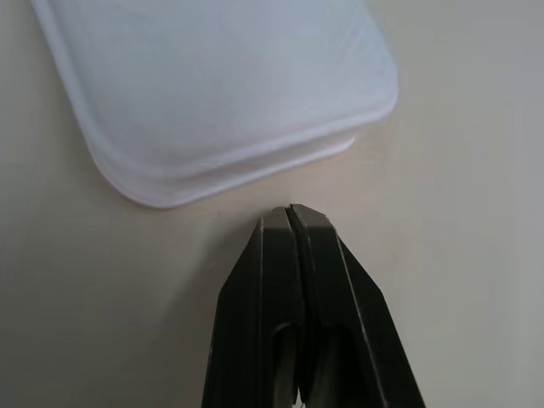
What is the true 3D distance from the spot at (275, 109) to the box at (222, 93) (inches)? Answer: Somewhere around 0.6 in.
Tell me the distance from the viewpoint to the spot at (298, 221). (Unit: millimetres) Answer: Looks like 77 mm.
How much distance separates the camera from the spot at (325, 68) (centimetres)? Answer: Its depth is about 9.8 cm.
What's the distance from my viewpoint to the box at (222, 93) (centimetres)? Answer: About 8.5 cm.
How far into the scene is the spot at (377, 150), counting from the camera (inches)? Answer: Roughly 4.7 in from the viewpoint.
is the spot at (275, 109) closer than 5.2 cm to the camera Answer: no
